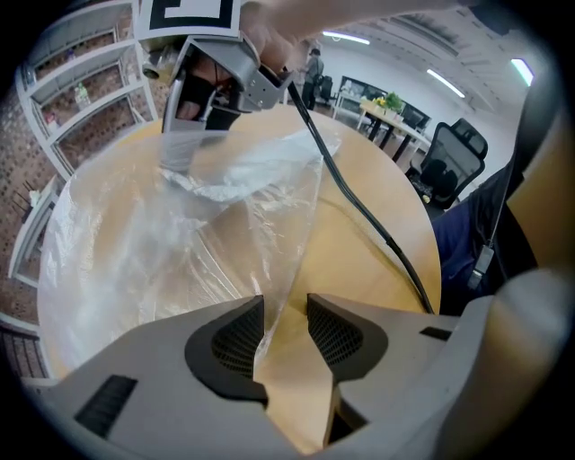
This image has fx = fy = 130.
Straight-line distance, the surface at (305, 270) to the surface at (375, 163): 29.7 centimeters.
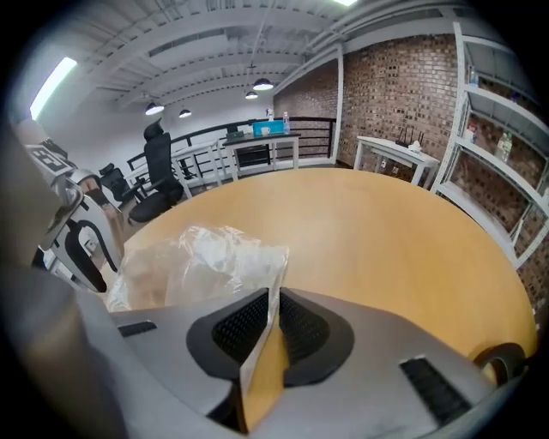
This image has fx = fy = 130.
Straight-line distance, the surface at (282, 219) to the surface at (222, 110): 632.8 centimeters.
